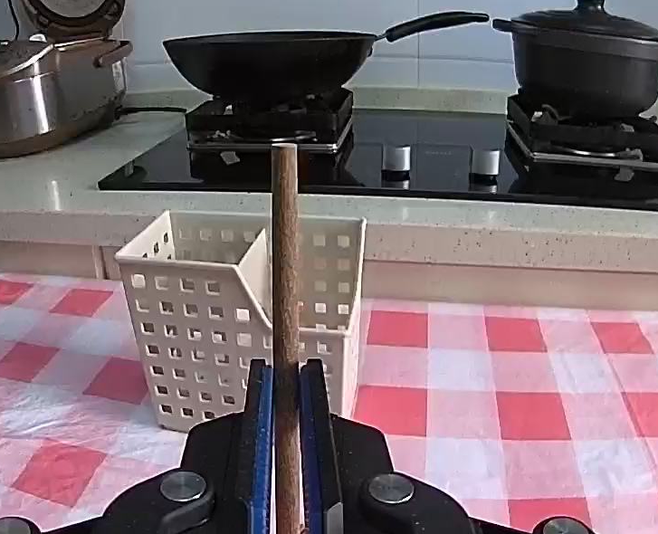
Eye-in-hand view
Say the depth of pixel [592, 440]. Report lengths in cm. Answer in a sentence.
In this image, the depth of pixel [592, 440] is roughly 37.6cm.
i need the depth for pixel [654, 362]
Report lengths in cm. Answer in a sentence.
Along the camera's viewing axis, pixel [654, 362] is 45.6cm out.
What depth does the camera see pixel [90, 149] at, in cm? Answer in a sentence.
The depth of pixel [90, 149] is 81.0cm.
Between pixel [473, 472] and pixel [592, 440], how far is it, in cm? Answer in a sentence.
Taking depth into account, pixel [592, 440] and pixel [473, 472] are 10.1cm apart.
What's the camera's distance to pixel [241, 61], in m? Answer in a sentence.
In camera coordinates, pixel [241, 61] has a depth of 0.666m.
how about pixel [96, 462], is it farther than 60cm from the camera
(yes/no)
no
